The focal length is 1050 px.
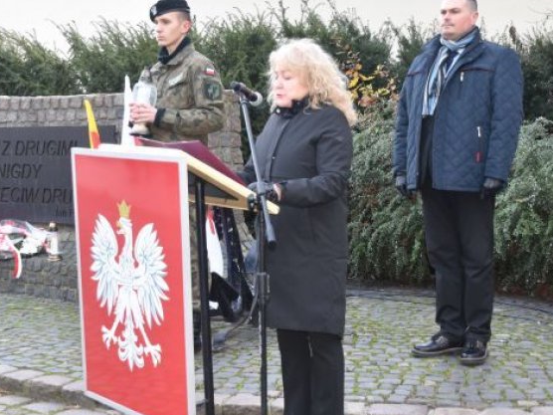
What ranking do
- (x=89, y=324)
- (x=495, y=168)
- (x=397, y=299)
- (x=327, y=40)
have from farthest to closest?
(x=327, y=40) → (x=397, y=299) → (x=495, y=168) → (x=89, y=324)

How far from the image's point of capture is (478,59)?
5983 millimetres

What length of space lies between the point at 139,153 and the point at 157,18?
2.77m

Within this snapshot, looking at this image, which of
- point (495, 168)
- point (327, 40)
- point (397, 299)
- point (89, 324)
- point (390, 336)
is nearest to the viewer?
point (89, 324)

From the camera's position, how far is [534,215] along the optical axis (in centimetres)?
785

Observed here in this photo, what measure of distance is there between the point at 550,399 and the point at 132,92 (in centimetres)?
283

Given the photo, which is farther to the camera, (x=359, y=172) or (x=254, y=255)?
(x=359, y=172)

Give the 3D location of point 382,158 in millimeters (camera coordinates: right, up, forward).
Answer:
(915, 421, 9117)

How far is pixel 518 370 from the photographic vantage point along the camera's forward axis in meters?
6.07

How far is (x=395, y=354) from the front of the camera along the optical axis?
6.54 meters

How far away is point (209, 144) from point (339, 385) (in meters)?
5.03

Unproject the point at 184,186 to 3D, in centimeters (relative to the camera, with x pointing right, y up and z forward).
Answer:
(-33, 8, 382)

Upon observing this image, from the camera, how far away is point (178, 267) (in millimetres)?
3915

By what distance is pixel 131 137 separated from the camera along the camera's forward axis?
5.81 meters

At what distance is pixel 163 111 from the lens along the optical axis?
256 inches

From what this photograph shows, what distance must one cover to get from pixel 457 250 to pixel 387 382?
0.91 m

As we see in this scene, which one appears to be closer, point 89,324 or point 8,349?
point 89,324

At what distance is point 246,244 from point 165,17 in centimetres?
294

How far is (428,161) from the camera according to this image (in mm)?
6105

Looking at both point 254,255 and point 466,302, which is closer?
point 254,255

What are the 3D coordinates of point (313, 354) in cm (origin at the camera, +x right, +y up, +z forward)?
(17, -66, 473)

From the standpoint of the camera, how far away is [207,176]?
398 cm

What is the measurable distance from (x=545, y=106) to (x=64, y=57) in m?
6.53
